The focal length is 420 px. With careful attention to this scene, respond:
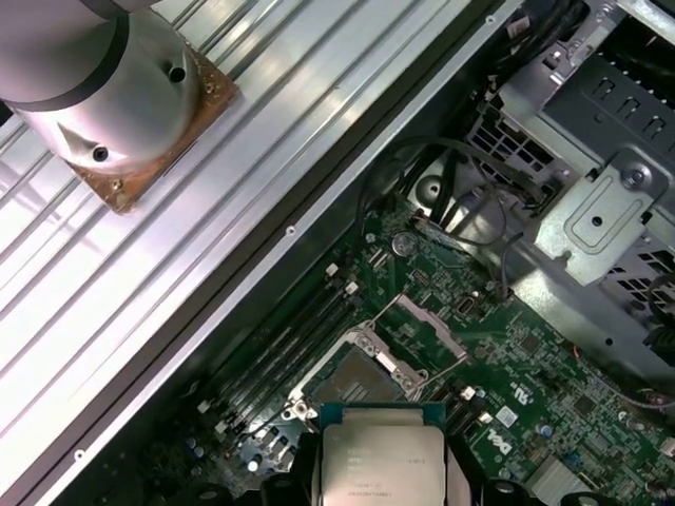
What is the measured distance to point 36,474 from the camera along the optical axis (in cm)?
16.5

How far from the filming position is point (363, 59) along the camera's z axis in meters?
0.283

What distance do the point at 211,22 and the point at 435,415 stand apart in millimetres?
291

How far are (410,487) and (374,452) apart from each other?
16 mm

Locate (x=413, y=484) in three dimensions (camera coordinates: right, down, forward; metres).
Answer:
(0.025, 0.076, 0.139)

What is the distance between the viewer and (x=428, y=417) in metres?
0.156

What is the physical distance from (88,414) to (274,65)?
237 mm

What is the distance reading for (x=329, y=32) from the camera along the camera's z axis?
292 mm

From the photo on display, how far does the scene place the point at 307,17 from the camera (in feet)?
0.972

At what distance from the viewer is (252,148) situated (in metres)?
0.275

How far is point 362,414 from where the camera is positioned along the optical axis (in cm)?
15.8

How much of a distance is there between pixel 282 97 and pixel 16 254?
0.644ft

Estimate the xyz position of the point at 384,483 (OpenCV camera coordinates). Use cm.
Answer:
(1.6, 7.7, 14.2)

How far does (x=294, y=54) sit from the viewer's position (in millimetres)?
289

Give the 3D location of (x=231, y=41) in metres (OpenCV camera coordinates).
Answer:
(-0.074, -0.152, 0.289)

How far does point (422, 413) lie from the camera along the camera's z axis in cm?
15.8
